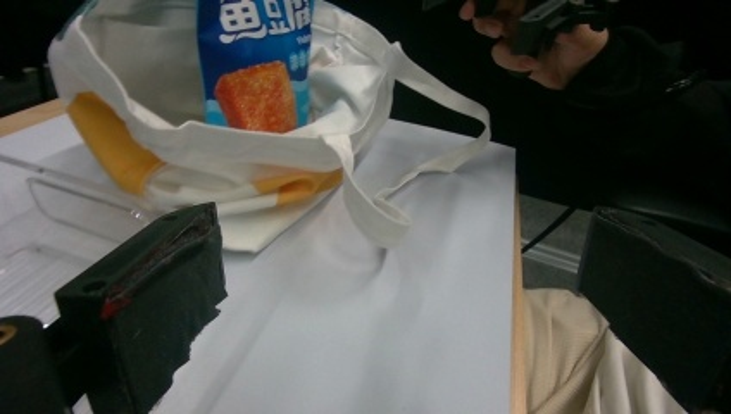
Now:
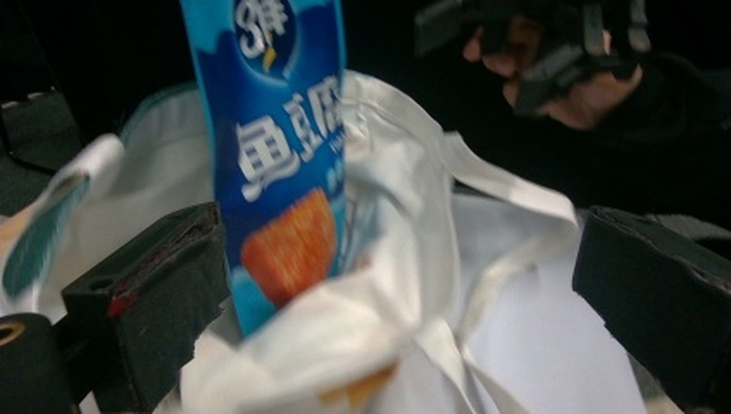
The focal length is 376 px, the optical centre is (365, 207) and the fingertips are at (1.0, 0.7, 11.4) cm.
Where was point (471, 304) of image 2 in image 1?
[401, 181]
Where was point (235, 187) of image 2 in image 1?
[213, 31]
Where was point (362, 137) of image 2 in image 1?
[335, 59]
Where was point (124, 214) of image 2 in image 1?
[137, 40]
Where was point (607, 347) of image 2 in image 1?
[505, 221]
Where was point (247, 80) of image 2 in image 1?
out of view
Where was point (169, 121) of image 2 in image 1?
out of view
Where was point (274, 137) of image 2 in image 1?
[249, 8]
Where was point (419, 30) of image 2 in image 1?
out of view
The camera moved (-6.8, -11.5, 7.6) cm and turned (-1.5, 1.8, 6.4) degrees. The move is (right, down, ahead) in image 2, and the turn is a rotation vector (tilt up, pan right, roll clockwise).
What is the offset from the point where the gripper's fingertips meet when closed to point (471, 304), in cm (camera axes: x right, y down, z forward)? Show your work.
In image 1: (401, 181)
Lens distortion: small
With the camera's turn undone = (401, 181) rotated by (1.5, -1.8, -6.4) degrees = (386, 168)
Parallax in y = 168 - 304 = -136 px
Pixels from centre = 168 - 207 = -39 px
Depth = (focal length · move down - pixels from centre · move ahead) / parallax = (376 · (-11.5) - (-39) · 7.6) / (-136) = (-4324 - (-296.4)) / (-136) = -4027.6 / (-136) = 29.6 cm
Right of the camera = (x - centre x) · depth / focal length = (471 - 365) · 29.6 / 376 = 8.3 cm
Down from the camera = (y - centre y) · depth / focal length = (304 - 207) · 29.6 / 376 = 7.6 cm
From the fingertips = (right, down, depth) - fingertips = (8.3, 7.6, 29.6) - (1.0, 0.7, 11.4) = (7.3, 6.9, 18.2) cm
If I closed now, would that point be between the fingertips? no
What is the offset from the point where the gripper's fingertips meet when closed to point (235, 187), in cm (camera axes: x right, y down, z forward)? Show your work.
In image 1: (213, 31)
Lens distortion: small
With the camera's turn undone = (213, 31) rotated by (1.5, -1.8, -6.4) degrees = (177, 36)
Parallax in y = 36 - 187 = -151 px
Pixels from centre = 36 - 207 = -171 px
Depth = (focal length · move down - pixels from centre · move ahead) / parallax = (376 · (-11.5) - (-171) · 7.6) / (-151) = (-4324 - (-1299.6)) / (-151) = -3024.4 / (-151) = 20.0 cm
Right of the camera = (x - centre x) · depth / focal length = (235 - 365) · 20.0 / 376 = -6.9 cm
Down from the camera = (y - centre y) · depth / focal length = (187 - 207) · 20.0 / 376 = -1.1 cm
From the fingertips = (right, down, depth) - fingertips = (-6.9, -1.1, 20.0) - (1.0, 0.7, 11.4) = (-7.9, -1.8, 8.6) cm
If I closed now, would that point be between the fingertips? no
